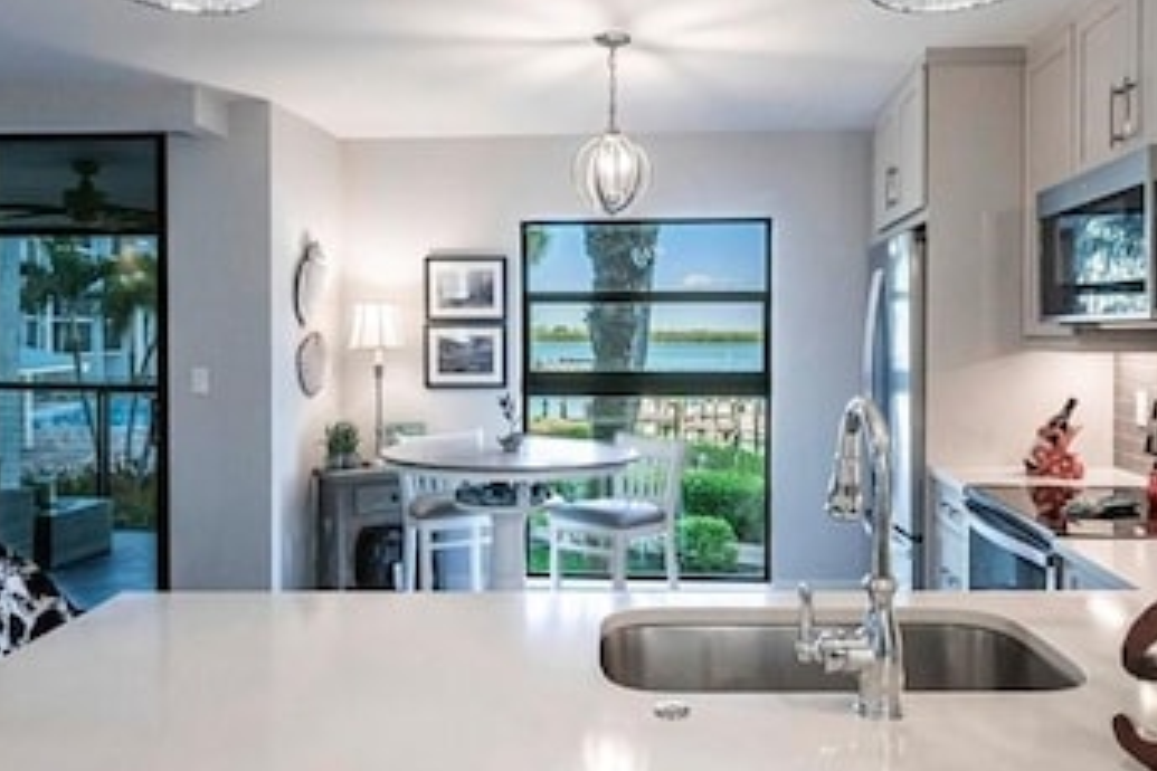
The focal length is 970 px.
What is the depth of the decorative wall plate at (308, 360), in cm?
473.2
